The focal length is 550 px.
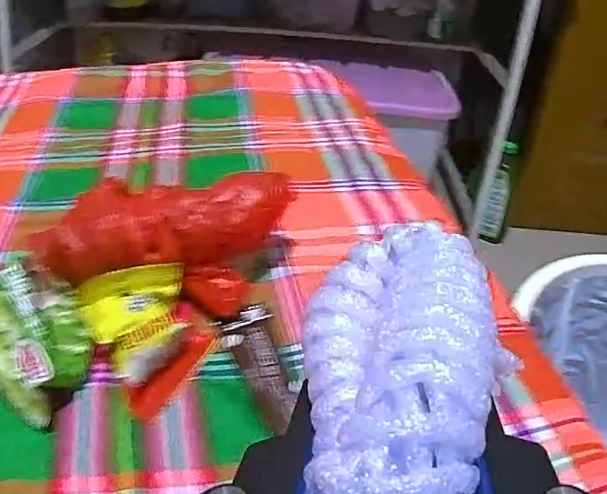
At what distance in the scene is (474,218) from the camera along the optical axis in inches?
45.42

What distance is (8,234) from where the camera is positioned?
292 mm

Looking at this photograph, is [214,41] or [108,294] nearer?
[108,294]

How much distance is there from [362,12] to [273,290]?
108.9cm

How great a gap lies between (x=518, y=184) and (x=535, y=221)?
4.71 inches

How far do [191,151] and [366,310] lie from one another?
0.315 m

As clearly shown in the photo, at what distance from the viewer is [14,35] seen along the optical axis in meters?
0.958

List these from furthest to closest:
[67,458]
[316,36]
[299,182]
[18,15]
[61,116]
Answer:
[316,36]
[18,15]
[61,116]
[299,182]
[67,458]

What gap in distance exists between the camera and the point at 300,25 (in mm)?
1174

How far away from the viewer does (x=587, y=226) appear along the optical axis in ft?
4.134

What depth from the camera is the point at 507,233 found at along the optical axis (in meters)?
1.258

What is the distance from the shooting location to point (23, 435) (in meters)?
0.193

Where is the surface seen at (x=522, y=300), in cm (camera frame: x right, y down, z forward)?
(14.5, 3.6, 34.5)

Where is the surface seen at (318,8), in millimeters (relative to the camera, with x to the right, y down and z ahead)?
(19, -533, 1158)

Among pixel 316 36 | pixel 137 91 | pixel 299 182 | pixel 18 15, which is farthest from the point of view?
pixel 316 36

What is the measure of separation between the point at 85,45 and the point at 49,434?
4.241ft

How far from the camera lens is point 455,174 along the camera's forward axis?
1.346m

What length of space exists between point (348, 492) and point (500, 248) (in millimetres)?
1224

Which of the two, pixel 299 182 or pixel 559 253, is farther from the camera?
pixel 559 253

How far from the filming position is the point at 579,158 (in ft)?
3.795

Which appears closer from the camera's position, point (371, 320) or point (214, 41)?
point (371, 320)

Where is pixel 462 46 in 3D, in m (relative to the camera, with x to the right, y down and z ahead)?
(0.355, -0.468, 1.176)

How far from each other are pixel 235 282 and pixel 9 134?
0.276 m
